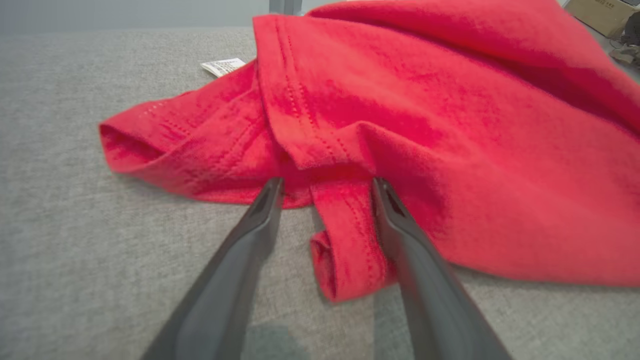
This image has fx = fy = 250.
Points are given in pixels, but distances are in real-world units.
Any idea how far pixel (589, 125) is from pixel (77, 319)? 220 millimetres.
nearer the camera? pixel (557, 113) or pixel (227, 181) Pixel (227, 181).
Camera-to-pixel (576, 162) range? 111 millimetres.
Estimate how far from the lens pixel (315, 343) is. 73 millimetres.
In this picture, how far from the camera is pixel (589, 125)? 115 millimetres.
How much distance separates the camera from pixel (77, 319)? 65 millimetres.
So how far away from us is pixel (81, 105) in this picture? 108 millimetres.
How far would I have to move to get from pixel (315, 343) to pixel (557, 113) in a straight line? 149 millimetres.
